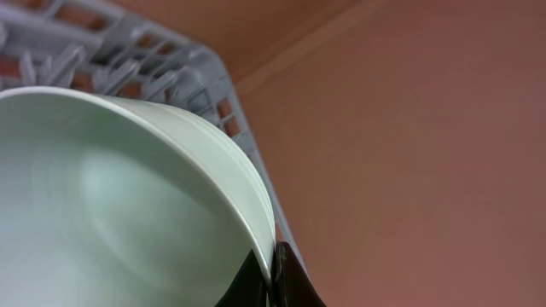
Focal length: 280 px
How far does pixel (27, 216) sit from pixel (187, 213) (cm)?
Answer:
About 6.5 centimetres, straight-line.
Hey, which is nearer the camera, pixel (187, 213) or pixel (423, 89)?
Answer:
It looks like pixel (187, 213) is nearer.
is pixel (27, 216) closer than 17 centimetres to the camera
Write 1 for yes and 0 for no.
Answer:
1
